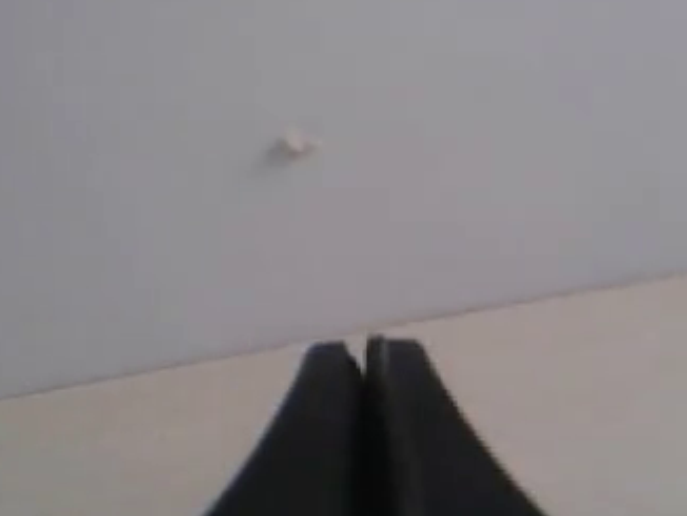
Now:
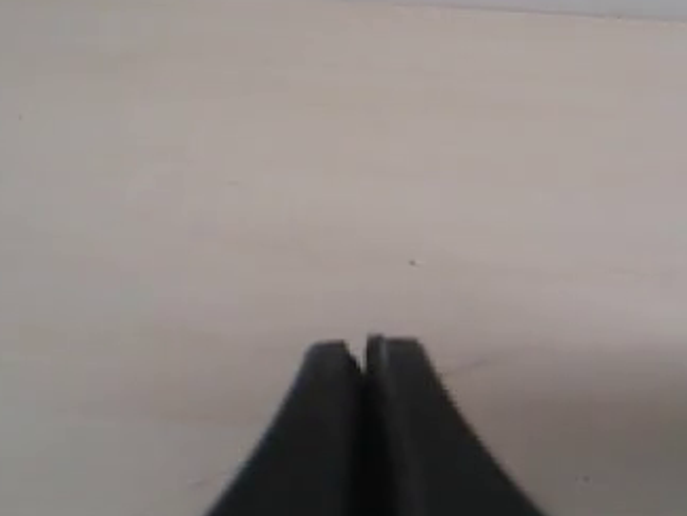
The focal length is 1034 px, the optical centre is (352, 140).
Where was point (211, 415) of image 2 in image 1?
out of view
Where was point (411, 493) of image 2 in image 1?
on the gripper
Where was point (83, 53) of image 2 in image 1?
out of view
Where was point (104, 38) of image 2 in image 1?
out of view
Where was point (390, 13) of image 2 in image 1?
out of view
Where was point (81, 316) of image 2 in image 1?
out of view
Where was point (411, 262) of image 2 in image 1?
out of view
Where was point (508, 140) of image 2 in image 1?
out of view
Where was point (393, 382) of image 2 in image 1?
on the gripper
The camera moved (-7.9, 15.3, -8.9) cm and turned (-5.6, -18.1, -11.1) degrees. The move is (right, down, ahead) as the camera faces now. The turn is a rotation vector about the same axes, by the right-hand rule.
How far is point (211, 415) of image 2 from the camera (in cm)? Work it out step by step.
In image 1: out of view, so can't triangulate
Estimated depth ≈ 37.2 cm
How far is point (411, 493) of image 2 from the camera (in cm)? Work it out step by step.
In image 1: it moves with the camera, so can't triangulate
Estimated depth ≈ 8.3 cm
